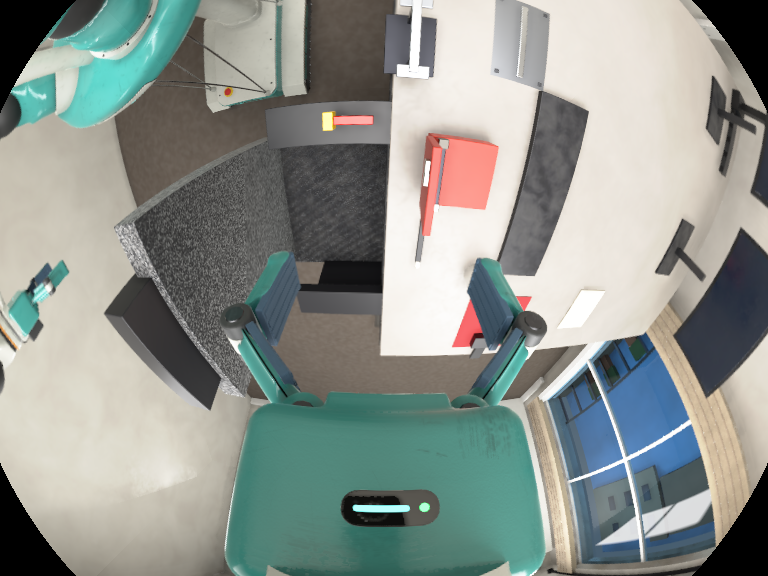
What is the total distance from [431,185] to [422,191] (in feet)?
0.335

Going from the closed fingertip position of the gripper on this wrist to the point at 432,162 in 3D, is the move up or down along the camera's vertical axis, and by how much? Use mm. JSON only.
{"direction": "up", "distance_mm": 172}

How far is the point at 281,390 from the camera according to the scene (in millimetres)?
74

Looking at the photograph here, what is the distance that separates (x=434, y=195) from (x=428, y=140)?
10.9 cm

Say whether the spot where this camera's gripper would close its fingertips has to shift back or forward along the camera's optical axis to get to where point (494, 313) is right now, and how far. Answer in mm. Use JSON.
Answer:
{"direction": "back", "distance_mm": 29}

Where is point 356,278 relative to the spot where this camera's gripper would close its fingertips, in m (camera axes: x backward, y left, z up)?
(-0.731, 0.095, 0.023)

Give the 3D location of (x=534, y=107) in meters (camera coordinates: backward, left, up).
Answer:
(-0.400, -0.339, 0.407)

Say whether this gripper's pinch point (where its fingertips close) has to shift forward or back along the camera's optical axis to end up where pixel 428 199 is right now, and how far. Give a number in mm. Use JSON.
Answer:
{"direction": "forward", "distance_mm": 236}

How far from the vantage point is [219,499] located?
1.798 m

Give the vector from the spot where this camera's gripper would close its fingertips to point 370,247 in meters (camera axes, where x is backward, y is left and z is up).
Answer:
(-0.771, 0.049, 0.137)

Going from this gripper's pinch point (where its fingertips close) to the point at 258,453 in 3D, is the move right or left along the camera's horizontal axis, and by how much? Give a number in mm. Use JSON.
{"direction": "left", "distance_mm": 28}

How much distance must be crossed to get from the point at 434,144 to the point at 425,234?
0.488 ft

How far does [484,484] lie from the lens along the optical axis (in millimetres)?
39

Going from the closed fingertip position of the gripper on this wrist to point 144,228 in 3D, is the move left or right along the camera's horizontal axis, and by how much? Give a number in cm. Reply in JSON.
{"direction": "left", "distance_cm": 31.6}

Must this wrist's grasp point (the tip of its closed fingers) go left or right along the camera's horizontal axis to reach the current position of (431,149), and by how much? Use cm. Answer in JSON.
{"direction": "right", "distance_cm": 6.9}

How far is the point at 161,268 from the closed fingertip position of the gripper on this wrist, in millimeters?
343

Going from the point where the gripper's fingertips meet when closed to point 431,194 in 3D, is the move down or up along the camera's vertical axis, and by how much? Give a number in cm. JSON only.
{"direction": "up", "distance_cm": 13.4}

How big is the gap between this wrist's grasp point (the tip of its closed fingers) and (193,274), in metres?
0.382

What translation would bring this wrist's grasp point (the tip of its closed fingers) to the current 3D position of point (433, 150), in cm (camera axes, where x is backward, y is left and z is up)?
(-18.4, -7.0, 18.6)

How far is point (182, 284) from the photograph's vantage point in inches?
12.40
